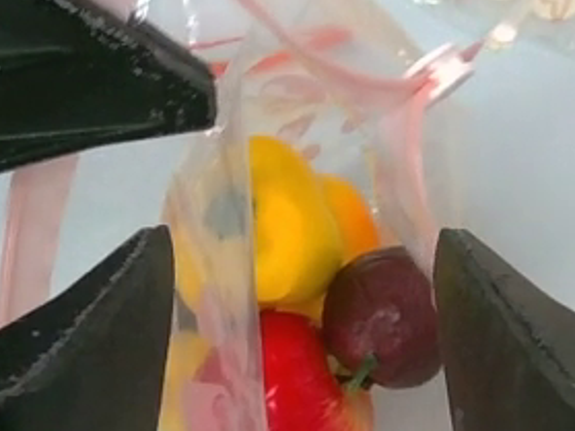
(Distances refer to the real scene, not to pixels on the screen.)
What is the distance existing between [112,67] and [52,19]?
16 millimetres

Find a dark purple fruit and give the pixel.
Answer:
(384, 320)

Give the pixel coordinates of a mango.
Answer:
(355,215)

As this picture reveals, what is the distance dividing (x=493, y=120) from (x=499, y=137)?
15mm

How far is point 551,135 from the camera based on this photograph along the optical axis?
20.40 inches

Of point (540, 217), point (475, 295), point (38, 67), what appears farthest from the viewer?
point (540, 217)

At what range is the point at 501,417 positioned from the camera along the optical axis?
0.10 meters

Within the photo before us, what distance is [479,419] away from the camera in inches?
4.41

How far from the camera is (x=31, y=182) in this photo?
0.20 metres

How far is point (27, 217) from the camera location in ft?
0.68

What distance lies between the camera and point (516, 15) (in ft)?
1.90

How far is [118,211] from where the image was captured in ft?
1.83

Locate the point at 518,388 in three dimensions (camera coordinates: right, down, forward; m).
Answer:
(0.027, 0.019, 0.093)

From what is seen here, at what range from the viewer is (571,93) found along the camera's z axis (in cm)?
53.3

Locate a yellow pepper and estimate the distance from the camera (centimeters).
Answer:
[287, 223], 34.0 centimeters

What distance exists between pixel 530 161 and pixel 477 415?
1.382 feet

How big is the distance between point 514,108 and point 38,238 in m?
0.40

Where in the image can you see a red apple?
[301, 388]

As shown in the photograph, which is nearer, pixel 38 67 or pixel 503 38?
pixel 38 67

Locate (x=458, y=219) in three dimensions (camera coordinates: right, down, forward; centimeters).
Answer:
(10.5, -0.1, 49.9)

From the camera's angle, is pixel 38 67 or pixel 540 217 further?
pixel 540 217
